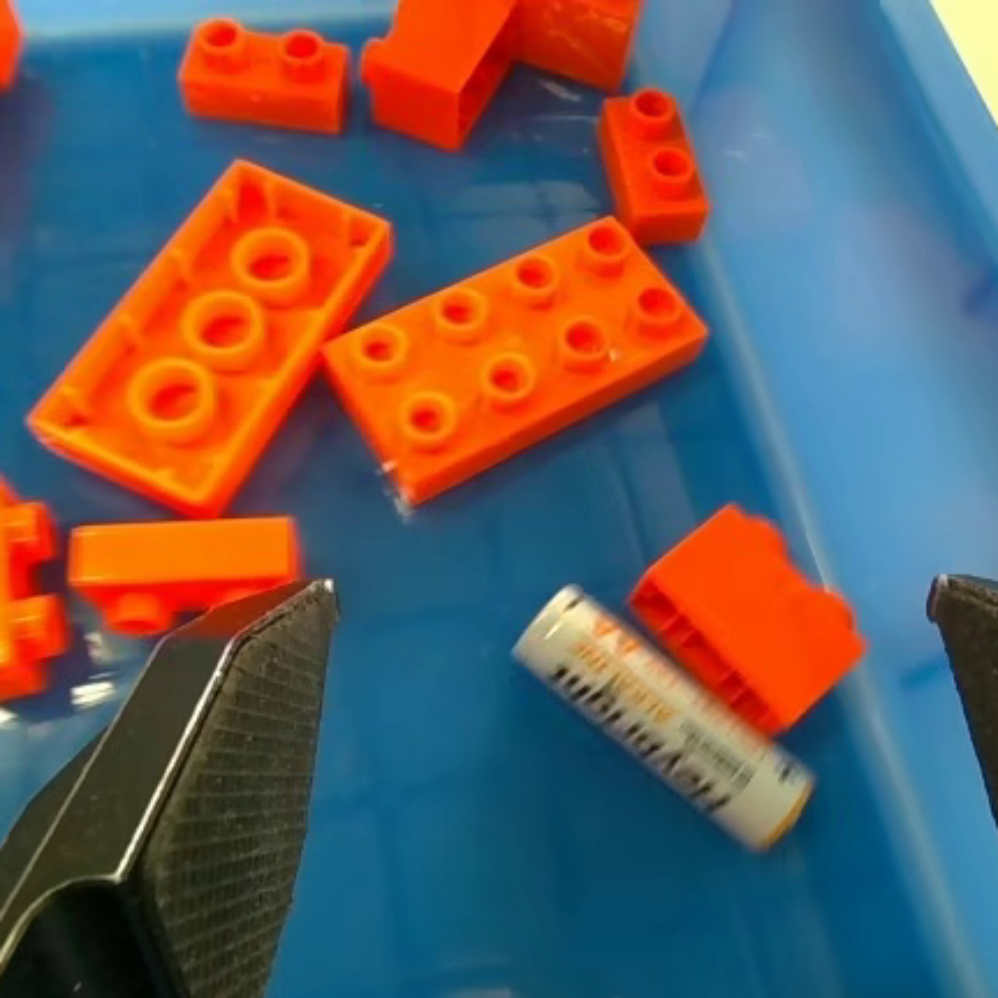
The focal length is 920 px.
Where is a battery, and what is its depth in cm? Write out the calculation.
Position in the image: (665, 716)
Opposite edges: (536, 616), (793, 821)
Size in pixels = √((793 - 536)² + (821 - 616)²) = 329 px
Actual size ≈ 4.9 cm
Depth = focal length × actual size / size in pixels = 920 × 4.9 / 329 = 13.7 cm
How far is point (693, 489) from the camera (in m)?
0.16
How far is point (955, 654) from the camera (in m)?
0.09
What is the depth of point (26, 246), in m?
0.17
